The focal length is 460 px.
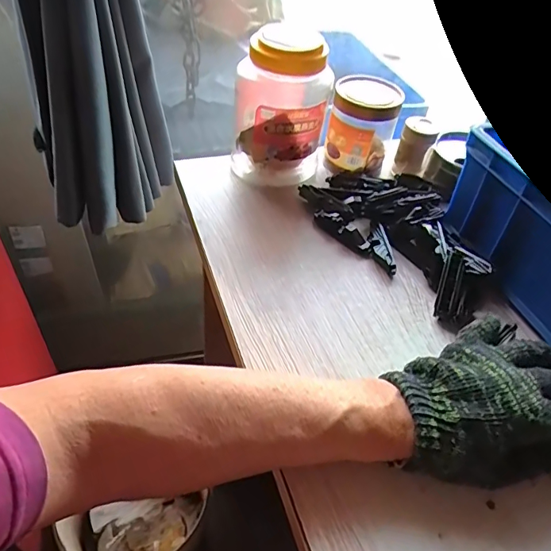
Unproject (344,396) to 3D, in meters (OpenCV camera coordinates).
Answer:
(0.050, 0.086, 0.332)

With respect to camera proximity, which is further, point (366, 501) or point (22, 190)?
point (22, 190)

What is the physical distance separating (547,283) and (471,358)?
13.1 cm

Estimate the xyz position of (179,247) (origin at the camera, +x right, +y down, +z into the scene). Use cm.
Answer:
(-28.2, -8.3, 136.7)

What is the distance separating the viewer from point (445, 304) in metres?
0.459

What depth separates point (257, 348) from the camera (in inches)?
16.55

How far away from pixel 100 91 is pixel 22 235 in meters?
0.611

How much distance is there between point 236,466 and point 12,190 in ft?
2.744

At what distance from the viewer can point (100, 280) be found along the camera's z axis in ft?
4.090

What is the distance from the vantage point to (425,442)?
31.8cm

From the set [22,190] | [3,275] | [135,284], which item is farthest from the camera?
[135,284]

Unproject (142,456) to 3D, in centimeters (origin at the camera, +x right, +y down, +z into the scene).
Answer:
(-8.0, 10.9, 27.8)

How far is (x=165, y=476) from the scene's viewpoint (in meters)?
0.291

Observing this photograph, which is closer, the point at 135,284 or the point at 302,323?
the point at 302,323

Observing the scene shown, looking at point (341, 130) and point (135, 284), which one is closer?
point (341, 130)

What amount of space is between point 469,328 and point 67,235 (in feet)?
3.193

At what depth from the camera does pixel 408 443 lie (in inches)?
12.80

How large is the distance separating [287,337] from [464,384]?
0.160 metres

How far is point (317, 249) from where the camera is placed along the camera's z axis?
530mm

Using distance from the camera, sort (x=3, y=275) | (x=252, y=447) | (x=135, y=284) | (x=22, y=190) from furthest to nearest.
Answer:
(x=135, y=284) → (x=22, y=190) → (x=3, y=275) → (x=252, y=447)

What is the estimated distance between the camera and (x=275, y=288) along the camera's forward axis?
481 millimetres

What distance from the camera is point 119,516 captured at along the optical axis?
0.892m

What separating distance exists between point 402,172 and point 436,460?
16.49 inches
